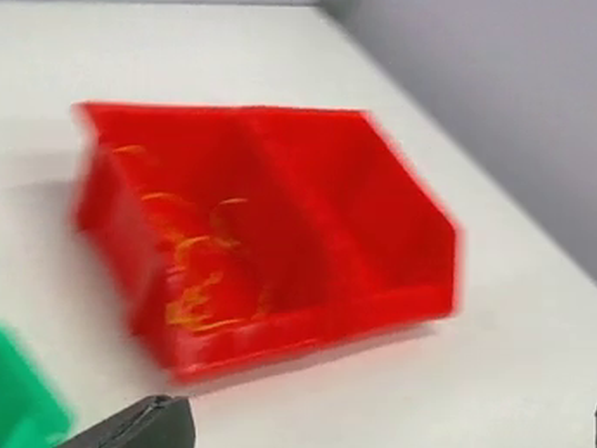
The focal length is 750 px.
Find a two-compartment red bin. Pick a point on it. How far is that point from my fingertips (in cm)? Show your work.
Where the fingertips would meet: pixel (391, 414), depth ≈ 14.9 cm
Two-compartment red bin: pixel (263, 225), depth ≈ 52.1 cm
Ahead = object depth - fingertip depth = 52.1 - 14.9 = 37.2 cm
Right of the fingertips ≈ -9.2 cm
Down from the fingertips ≈ -8.5 cm
Distance = √(ahead² + right² + down²) = √(37.2² + (-9.2)² + (-8.5)²) = 39.3 cm
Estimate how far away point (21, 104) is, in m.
0.55
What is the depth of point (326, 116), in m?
0.58
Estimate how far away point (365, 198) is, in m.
0.61
